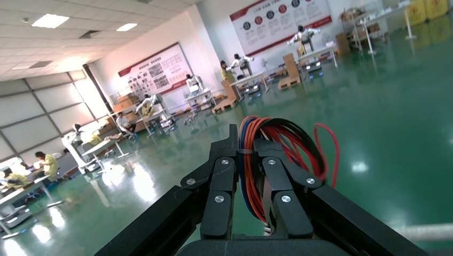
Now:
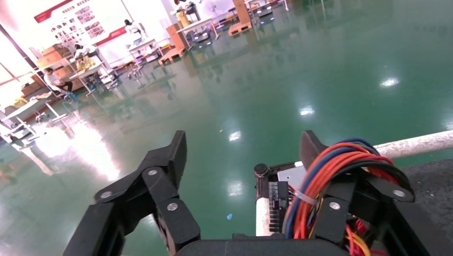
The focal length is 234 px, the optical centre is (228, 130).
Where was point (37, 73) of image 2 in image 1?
[112, 116]
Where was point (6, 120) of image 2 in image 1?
[84, 155]
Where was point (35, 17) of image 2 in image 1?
[119, 73]
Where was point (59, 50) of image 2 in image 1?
[131, 98]
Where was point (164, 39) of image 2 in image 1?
[218, 90]
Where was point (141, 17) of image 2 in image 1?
[201, 72]
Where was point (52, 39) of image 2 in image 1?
[127, 89]
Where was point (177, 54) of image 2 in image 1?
[228, 104]
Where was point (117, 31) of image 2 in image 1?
[179, 83]
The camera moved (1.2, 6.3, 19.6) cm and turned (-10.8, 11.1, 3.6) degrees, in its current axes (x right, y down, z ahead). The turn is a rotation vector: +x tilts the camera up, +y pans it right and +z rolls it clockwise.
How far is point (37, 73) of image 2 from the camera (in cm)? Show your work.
Match in image 1: (112, 116)
Lens distortion: small
Corrected for the turn = (112, 116) rotated by (10.8, -11.1, -3.6) degrees = (42, 76)
Shift in x = 42 − 37 = 5 px, too small to triangulate
Estimated depth ≈ 635.1 cm
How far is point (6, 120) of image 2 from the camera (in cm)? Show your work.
Match in image 1: (84, 155)
Lens distortion: small
Corrected for the turn = (84, 155) rotated by (10.8, -11.1, -3.6) degrees = (14, 123)
Shift in x = 14 − 6 = 8 px, too small to triangulate
Estimated depth ≈ 491.7 cm
